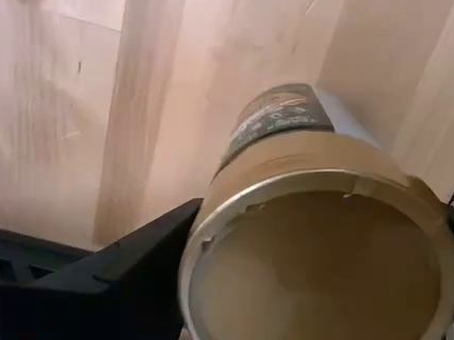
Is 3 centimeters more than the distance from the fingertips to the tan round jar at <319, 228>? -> No
